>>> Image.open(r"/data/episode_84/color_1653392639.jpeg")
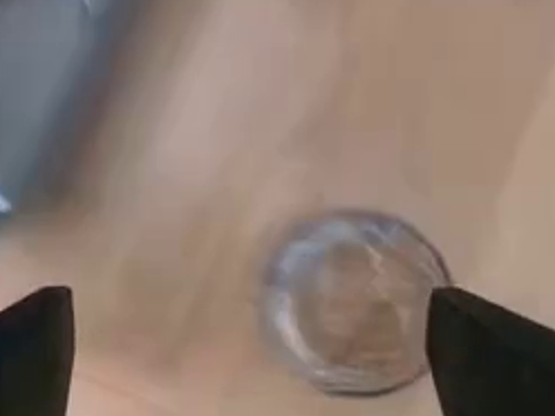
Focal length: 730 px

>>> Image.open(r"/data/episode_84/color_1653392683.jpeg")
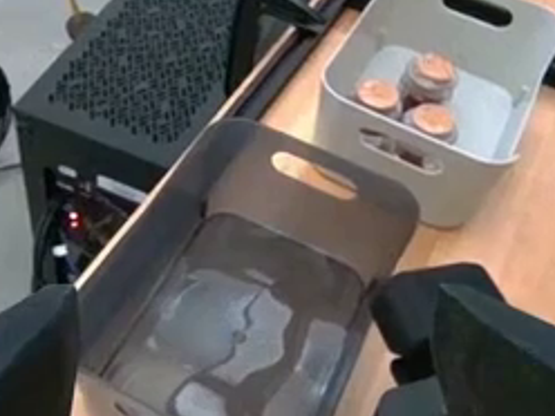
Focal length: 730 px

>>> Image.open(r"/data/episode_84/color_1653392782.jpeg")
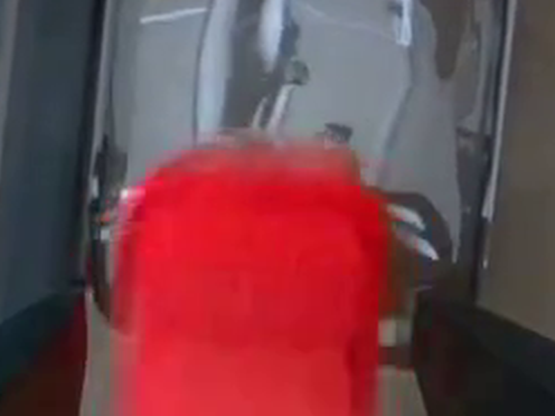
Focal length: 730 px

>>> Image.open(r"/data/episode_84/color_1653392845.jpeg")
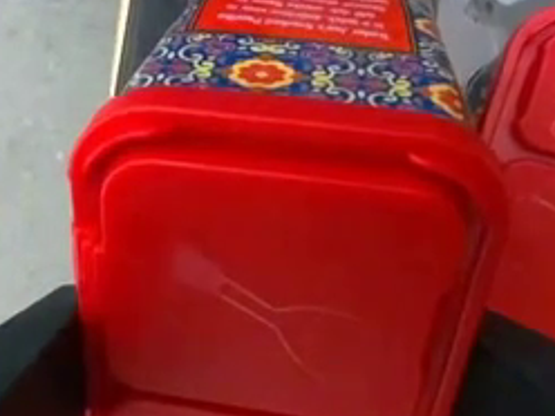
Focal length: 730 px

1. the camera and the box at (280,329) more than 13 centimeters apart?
nope
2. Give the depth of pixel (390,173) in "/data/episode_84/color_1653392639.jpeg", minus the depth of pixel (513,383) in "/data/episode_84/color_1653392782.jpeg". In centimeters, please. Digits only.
12.5
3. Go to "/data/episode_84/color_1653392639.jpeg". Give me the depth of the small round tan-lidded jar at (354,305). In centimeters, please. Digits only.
20.5
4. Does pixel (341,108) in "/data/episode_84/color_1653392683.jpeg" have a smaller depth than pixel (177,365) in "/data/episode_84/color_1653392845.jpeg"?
nope
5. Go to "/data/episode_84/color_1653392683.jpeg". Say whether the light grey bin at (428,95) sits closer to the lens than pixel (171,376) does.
nope
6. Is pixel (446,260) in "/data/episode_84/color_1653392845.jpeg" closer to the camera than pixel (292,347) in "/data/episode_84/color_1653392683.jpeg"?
yep
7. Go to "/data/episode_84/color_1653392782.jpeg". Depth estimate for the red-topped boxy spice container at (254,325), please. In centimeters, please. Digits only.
14.3
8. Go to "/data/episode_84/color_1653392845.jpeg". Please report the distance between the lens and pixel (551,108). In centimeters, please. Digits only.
12.4
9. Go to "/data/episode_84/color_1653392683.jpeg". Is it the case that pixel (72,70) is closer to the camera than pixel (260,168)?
nope
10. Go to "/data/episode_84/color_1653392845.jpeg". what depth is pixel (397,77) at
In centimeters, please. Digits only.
8.7
